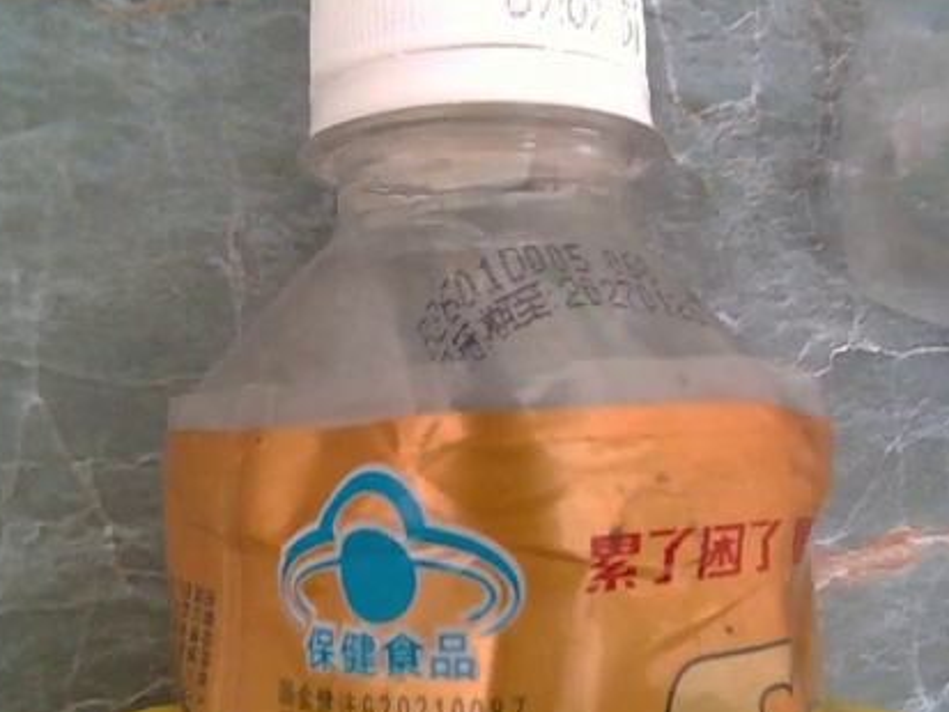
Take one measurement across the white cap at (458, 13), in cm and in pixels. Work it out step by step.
True span: about 3.2 cm
Opposite edges: (308, 18), (641, 9)
Span in pixels = sqrt((641 - 308)^2 + (18 - 9)^2) = 333 px
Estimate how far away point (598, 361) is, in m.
0.067
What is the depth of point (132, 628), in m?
0.103
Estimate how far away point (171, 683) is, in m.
0.104
